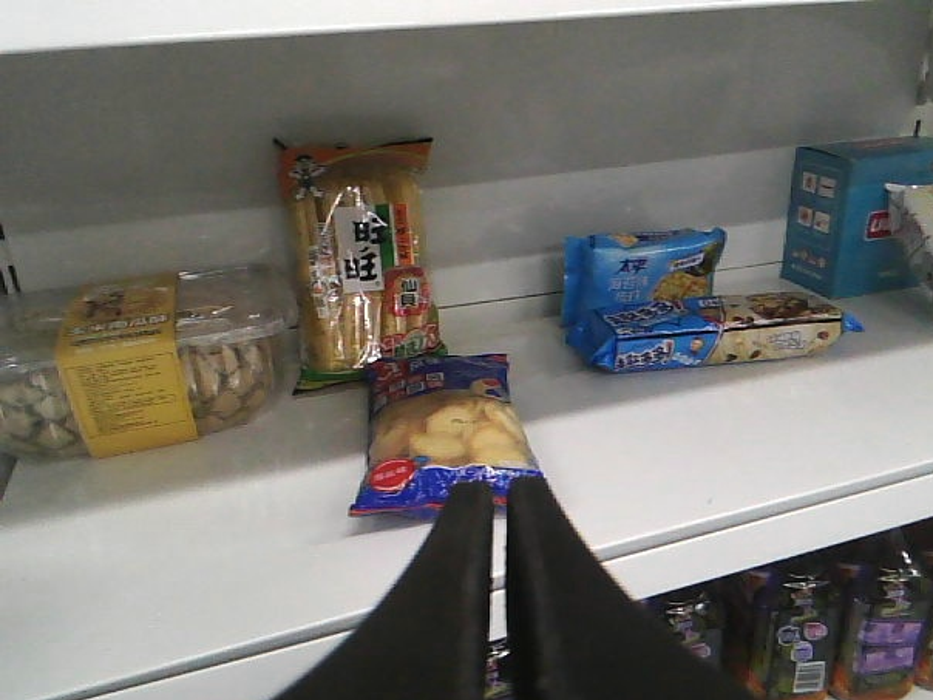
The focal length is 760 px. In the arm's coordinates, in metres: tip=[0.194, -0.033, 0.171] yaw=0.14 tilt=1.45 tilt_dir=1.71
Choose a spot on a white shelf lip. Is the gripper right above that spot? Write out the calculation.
White shelf lip: pixel (59, 23)
Spot straight below the gripper: below the picture
Offset right in the picture ≈ -0.147 m
Offset up in the picture ≈ 0.192 m
Picture right, in the arm's axes = (cos(yaw), sin(yaw)) = (cos(0.14), sin(0.14)) = (0.990, 0.140)
Picture up, in the arm's axes = (-sin(yaw), cos(yaw)) = (-0.140, 0.990)
Move = offset right × picture right + offset up × picture up = -0.147 × (0.990, 0.140) + 0.192 × (-0.140, 0.990) = (-0.172, 0.169) m
Target = tip + move = (0.194, -0.033) + (-0.172, 0.169) = (0.022, 0.136) m
Distance to move = √((-0.172)² + 0.169²) = 0.241 m
Lined up (within 0.02 m)? 0.241 ≥ 0.02, so no
